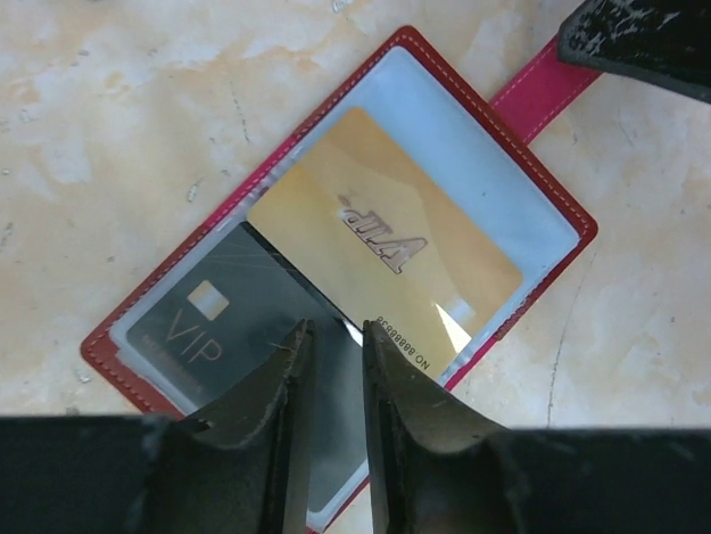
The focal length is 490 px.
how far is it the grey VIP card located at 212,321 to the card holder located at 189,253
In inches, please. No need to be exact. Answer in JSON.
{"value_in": 1}
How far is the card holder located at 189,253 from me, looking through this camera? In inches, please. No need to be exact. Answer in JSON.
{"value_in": 6}
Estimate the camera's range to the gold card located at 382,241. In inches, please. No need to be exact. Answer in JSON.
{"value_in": 7}
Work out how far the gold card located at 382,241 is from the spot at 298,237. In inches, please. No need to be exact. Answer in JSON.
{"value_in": 1}
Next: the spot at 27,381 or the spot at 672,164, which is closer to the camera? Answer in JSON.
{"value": "spot at 27,381"}
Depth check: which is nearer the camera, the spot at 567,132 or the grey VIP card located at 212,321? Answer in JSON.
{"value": "grey VIP card located at 212,321"}
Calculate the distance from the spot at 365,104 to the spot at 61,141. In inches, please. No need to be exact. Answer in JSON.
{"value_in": 4}
